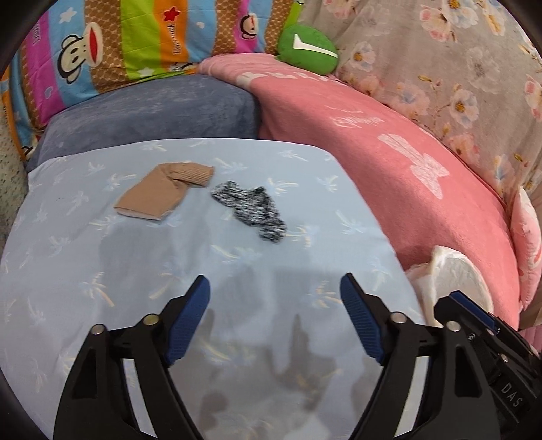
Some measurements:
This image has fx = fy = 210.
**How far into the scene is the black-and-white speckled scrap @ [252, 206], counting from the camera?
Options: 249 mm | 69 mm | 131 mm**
249 mm

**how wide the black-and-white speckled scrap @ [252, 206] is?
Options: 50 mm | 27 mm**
50 mm

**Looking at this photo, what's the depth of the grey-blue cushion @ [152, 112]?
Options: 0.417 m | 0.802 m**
0.417 m

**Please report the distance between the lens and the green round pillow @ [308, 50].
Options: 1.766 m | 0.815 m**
0.815 m

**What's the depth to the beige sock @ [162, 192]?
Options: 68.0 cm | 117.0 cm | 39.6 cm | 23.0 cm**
23.0 cm

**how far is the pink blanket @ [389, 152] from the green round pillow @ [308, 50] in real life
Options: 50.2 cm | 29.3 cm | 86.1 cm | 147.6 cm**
86.1 cm

